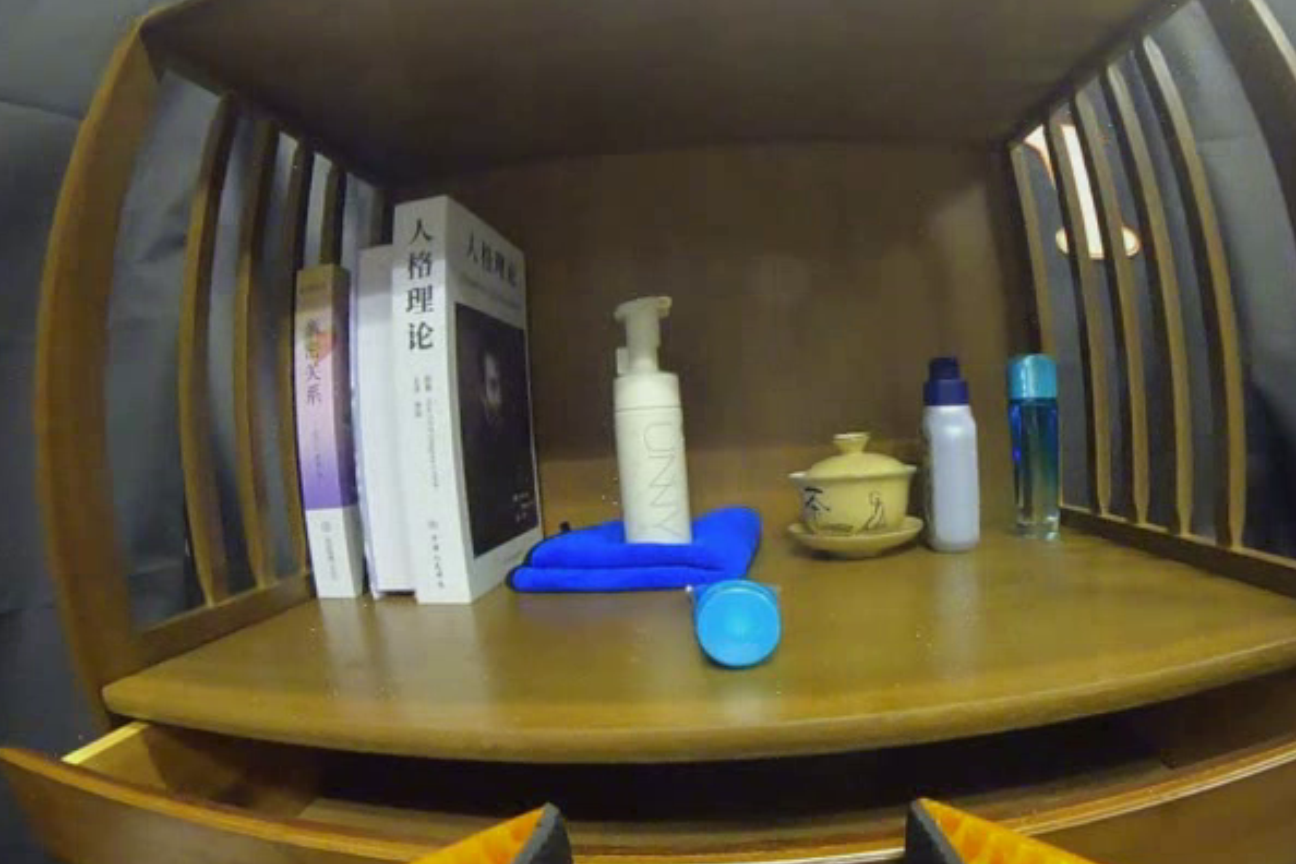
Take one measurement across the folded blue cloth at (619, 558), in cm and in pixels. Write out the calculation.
Actual size ≈ 14.8 cm
Endpoints: (514, 571), (759, 542)
Apparent size = sqrt((759 - 514)^2 + (571 - 542)^2) = 247 px
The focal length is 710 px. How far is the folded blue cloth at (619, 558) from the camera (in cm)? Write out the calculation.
Distance = focal length * actual size / apparent size = 710 * 14.8 / 247 = 42.5 cm
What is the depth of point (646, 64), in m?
0.358
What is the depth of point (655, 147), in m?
0.502
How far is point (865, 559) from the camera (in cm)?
44.2
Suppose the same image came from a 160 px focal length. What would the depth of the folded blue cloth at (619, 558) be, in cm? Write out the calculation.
Distance = focal length * actual size / apparent size = 160 * 14.8 / 247 = 9.6 cm
